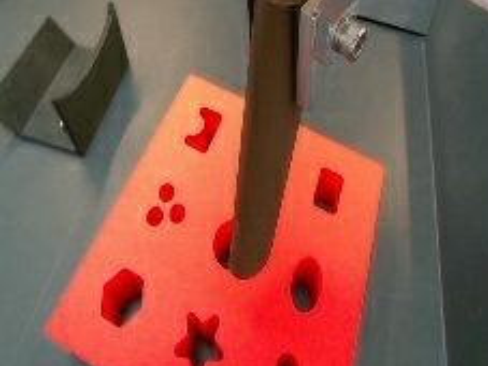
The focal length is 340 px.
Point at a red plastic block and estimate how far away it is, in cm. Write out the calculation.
Position in the image: (155, 304)
Edge pixels: (111, 211), (358, 329)
Size in pixels = √((358 − 111)² + (329 − 211)²) = 274 px
True size ≈ 22.8 cm
Depth = focal length × true size / size in pixels = 340 × 22.8 / 274 = 28.3 cm
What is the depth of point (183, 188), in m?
0.320
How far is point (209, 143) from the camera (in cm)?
37.8
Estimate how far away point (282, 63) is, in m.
0.132
